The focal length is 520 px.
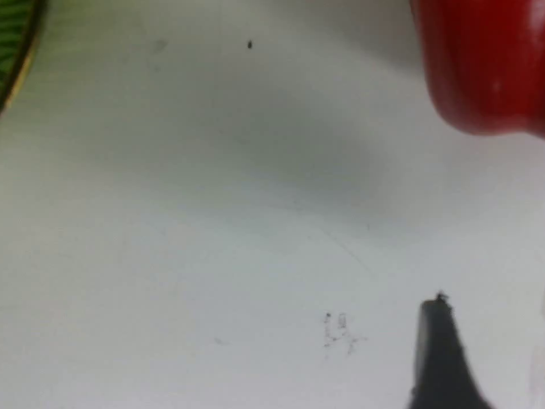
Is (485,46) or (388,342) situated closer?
(485,46)

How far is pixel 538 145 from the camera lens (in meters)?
0.143

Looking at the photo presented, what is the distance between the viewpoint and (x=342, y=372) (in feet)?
0.558

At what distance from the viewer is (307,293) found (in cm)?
16.6

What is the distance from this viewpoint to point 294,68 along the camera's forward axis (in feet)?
0.497

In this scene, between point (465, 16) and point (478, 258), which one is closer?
point (465, 16)

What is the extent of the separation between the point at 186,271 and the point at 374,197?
6.6 centimetres

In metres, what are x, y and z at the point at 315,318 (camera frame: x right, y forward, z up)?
(0.014, 0.168, -0.037)

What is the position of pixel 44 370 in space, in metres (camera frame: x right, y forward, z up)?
(-0.080, 0.192, -0.059)

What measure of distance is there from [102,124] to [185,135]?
2.6cm

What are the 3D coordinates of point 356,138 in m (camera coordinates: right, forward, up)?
(0.025, 0.152, 0.020)

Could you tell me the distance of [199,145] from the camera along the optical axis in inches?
6.39

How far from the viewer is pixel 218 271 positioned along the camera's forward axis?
17.0 cm

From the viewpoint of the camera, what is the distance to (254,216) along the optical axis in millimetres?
164

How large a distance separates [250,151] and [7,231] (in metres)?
0.088

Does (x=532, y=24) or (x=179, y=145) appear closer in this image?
(x=532, y=24)

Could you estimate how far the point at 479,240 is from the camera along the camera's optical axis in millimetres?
152

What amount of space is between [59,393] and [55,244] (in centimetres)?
5.6

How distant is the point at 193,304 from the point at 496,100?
0.114 m

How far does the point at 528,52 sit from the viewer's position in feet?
0.329

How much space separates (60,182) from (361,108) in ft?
0.325
